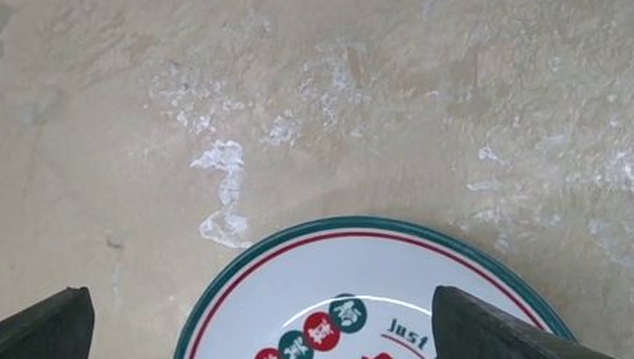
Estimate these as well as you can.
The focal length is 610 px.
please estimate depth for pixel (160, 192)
350 mm

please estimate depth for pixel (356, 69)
310 mm

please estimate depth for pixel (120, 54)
366 mm

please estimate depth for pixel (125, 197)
359 mm

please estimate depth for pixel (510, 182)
281 mm

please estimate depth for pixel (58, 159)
381 mm

